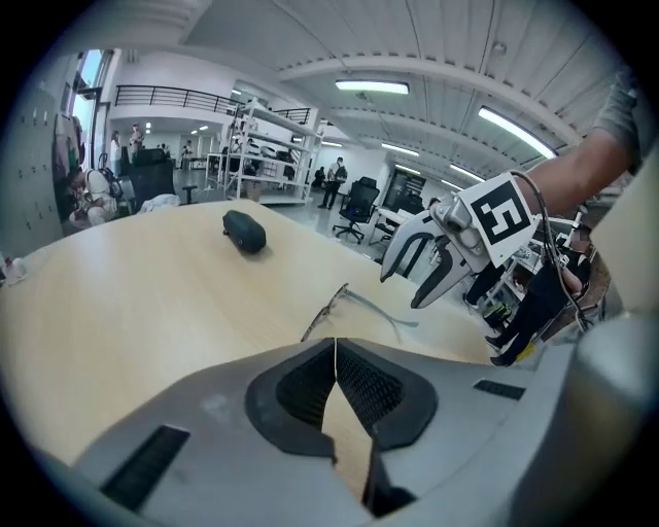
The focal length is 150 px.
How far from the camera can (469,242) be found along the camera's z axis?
5.85 inches

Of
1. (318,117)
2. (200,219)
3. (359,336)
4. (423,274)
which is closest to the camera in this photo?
(359,336)

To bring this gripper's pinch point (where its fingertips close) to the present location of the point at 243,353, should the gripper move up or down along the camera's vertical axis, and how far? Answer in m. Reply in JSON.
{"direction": "down", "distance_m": 0.054}

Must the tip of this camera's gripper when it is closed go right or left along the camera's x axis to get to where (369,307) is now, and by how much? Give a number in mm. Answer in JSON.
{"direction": "right", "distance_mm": 57}

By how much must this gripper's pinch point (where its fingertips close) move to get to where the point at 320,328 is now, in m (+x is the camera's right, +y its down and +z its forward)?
(-0.027, 0.043, 0.103)

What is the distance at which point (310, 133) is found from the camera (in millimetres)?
3015

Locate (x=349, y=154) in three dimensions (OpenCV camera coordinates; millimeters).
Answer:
(586, -4073, 5200)

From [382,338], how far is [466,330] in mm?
251

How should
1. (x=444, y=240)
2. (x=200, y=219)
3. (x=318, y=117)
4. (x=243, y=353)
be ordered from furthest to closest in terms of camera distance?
(x=318, y=117) → (x=200, y=219) → (x=444, y=240) → (x=243, y=353)

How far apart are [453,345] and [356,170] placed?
623.9cm

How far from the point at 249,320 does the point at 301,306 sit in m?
0.080

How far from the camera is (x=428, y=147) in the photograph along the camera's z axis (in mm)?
3721

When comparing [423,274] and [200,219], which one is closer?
[200,219]

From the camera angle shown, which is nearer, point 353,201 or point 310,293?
point 310,293

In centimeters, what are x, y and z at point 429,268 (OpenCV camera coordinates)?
(193.5, 12.4, 285.4)

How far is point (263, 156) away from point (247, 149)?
356mm

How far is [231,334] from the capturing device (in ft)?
0.538

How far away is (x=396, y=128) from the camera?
129.01 inches

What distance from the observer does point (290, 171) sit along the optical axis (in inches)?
161.61

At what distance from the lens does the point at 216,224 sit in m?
0.376

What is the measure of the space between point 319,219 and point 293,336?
3399mm

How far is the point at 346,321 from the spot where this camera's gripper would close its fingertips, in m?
0.134

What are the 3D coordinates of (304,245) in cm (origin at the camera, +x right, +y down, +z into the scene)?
(-8.1, -4.5, 41.7)

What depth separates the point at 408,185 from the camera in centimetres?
528.8

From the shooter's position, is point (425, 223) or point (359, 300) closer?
point (425, 223)

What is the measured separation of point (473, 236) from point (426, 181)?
6.734 metres

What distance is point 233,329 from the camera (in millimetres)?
169
